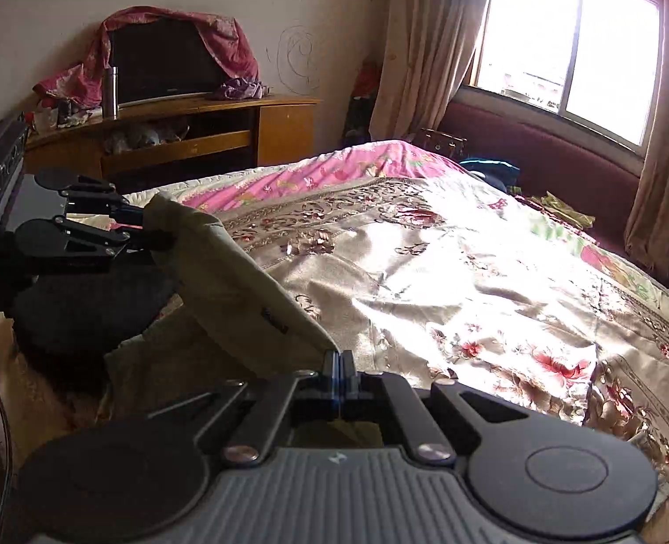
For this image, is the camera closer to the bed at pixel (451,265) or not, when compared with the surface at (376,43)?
Yep
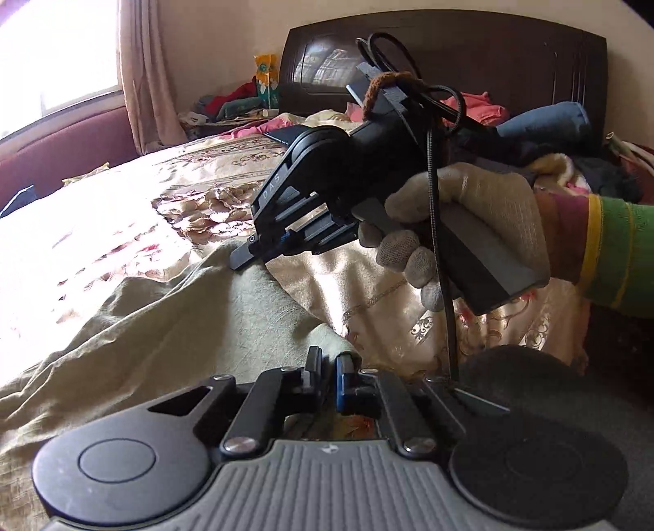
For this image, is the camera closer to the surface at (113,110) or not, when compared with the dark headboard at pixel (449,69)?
Nope
